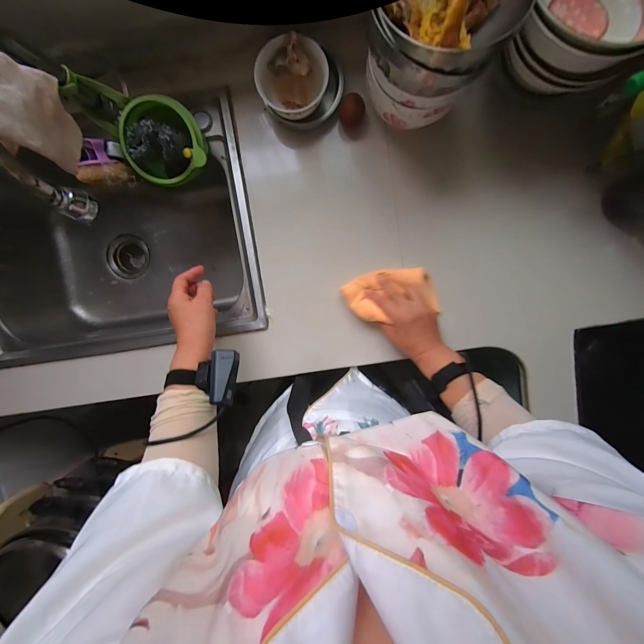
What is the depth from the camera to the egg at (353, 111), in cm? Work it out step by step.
Edge pixels: (351, 92), (351, 130)
Actual size across the line of sight ≈ 6.4 cm
Size in pixels = 130 - 92 = 38 px
Focal length ≈ 290 px
Depth = focal length × actual size / size in pixels = 290 × 6.4 / 38 = 48.8 cm
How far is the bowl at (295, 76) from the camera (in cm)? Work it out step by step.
Edge pixels: (291, 31), (291, 120)
Actual size across the line of sight ≈ 14.6 cm
Size in pixels = 120 - 31 = 89 px
Depth = focal length × actual size / size in pixels = 290 × 14.6 / 89 = 47.6 cm
